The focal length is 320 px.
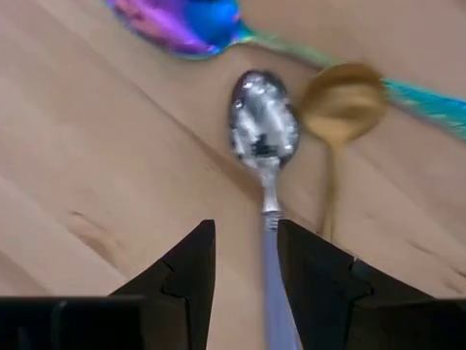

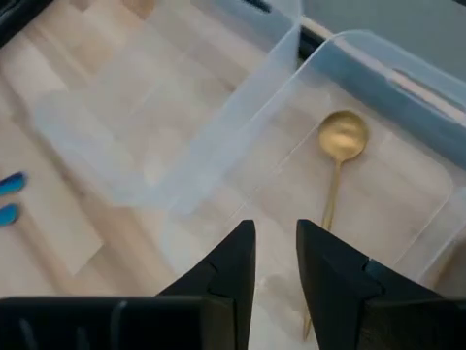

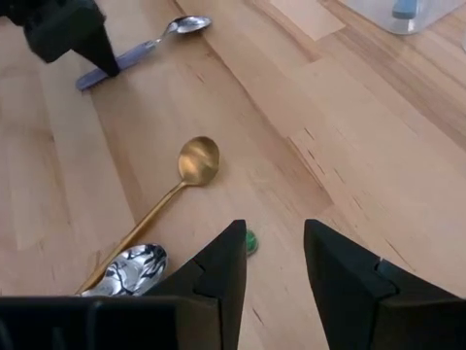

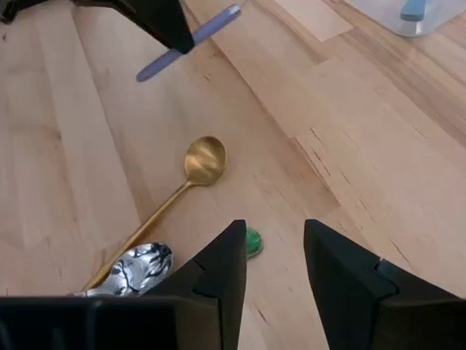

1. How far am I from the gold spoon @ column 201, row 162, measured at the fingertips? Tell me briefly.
Looks like 15.2 centimeters.
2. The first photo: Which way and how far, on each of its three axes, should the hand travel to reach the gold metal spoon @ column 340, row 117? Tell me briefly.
Approximately 4.6 centimeters right, 3.0 centimeters up and 5.6 centimeters forward.
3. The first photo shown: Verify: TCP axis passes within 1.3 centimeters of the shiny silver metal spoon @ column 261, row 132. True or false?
false
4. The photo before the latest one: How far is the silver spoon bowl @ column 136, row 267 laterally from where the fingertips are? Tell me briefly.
Best guess: 8.7 centimeters left.
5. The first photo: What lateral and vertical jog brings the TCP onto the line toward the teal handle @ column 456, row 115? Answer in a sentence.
Shift 10.0 centimeters right and 3.1 centimeters up.
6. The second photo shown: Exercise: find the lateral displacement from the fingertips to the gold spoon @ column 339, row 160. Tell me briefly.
Close to 6.2 centimeters right.
